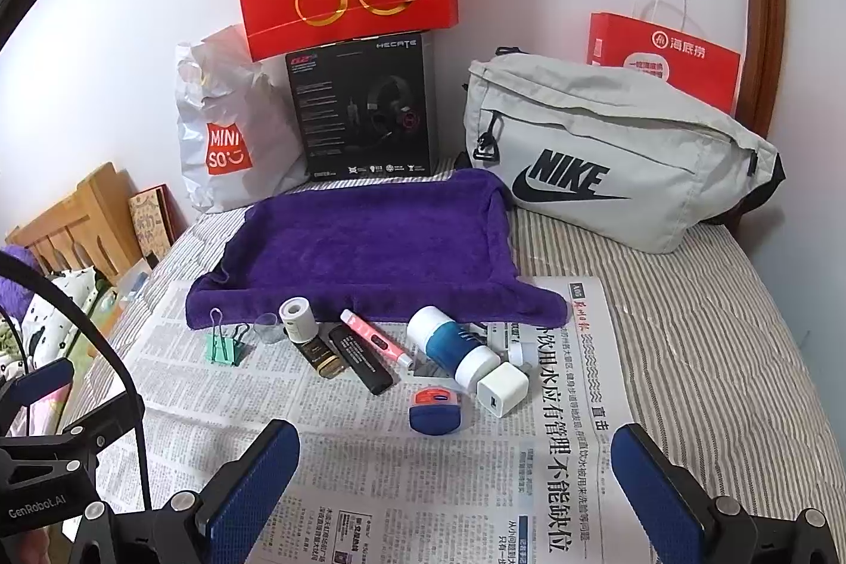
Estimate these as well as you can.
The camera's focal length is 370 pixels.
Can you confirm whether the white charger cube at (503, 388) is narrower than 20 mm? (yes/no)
no
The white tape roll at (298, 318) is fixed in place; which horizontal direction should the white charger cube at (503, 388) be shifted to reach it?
left
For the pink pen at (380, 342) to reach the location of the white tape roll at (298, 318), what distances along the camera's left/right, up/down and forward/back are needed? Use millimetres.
left by 73 mm, up by 20 mm, back by 9 mm
